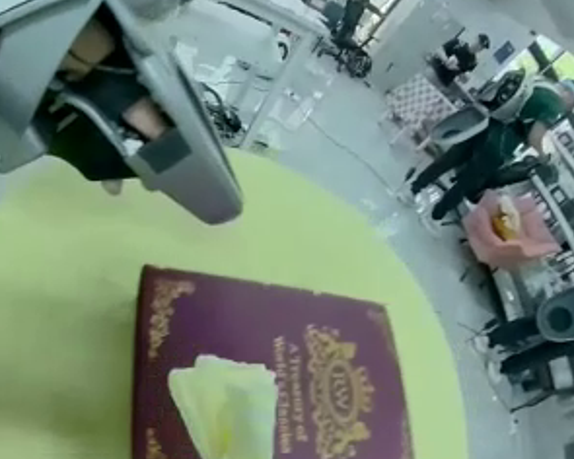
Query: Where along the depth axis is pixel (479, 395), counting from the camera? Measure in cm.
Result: 174.3 cm
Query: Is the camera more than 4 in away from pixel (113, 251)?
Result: yep
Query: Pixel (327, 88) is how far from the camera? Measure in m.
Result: 3.511 m
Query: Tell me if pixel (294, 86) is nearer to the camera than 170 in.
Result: yep
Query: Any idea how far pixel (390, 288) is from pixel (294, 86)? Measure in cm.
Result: 297.9 cm
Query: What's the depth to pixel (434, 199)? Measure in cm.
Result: 321.1 cm
